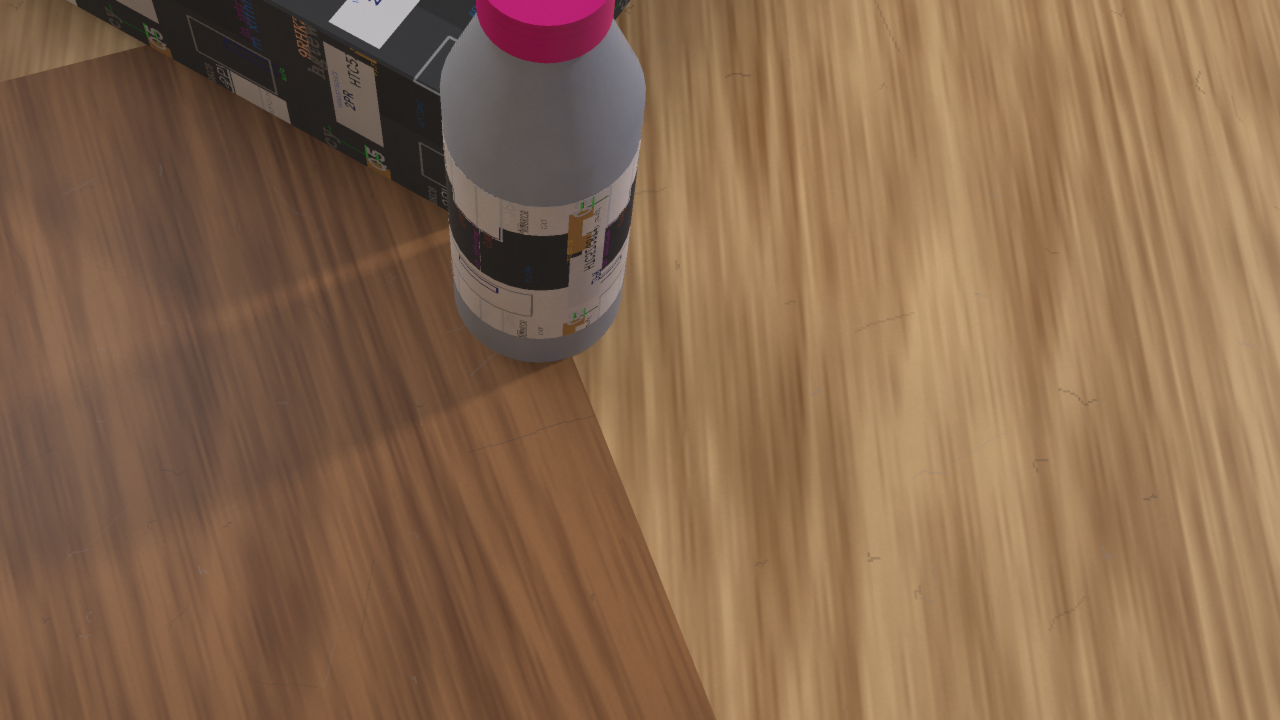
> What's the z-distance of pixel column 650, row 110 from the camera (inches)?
19.9 inches
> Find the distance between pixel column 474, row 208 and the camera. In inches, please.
15.8 inches
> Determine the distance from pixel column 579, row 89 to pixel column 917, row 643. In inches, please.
6.9 inches
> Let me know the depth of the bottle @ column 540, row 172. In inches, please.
14.9 inches
